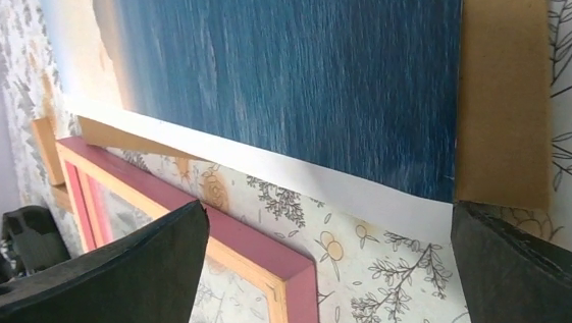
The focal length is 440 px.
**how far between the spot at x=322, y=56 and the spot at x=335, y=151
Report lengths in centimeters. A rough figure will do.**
4 centimeters.

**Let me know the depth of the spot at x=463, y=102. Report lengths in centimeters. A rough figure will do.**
13 centimeters.

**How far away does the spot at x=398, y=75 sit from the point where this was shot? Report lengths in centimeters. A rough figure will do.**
14 centimeters.

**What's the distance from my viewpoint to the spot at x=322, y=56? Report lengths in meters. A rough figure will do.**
0.17 meters.

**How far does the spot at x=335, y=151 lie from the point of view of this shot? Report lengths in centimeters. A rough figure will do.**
18 centimeters.

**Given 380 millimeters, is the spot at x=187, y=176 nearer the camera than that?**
Yes.

